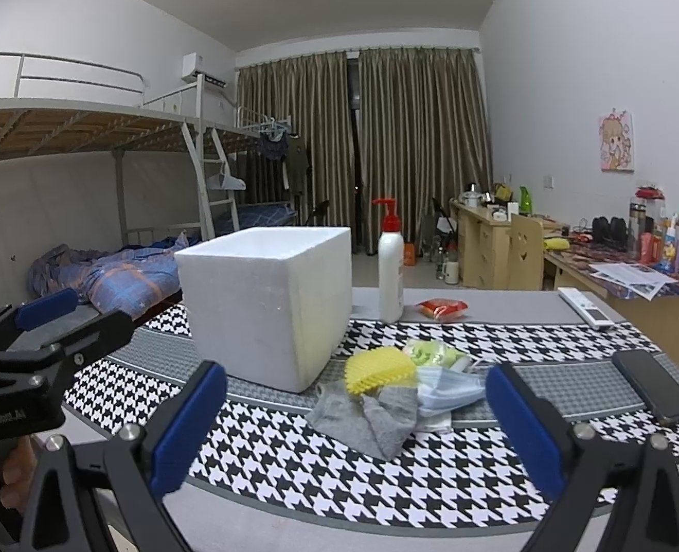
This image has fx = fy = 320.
more distant: the sock at <371, 415> or the point at <214, 334>:
point at <214, 334>
more distant: the foam box at <268, 301> or the point at <442, 173>:
point at <442, 173>
more distant: the point at <526, 74> or the point at <323, 117>:
point at <323, 117>
more distant: the point at <238, 199> or the point at <464, 207>:
point at <238, 199>
the point at <474, 44> distance from viewpoint (metres):
3.02
measured distance the point at <464, 207> to the sock at <371, 415> (metres):
2.72
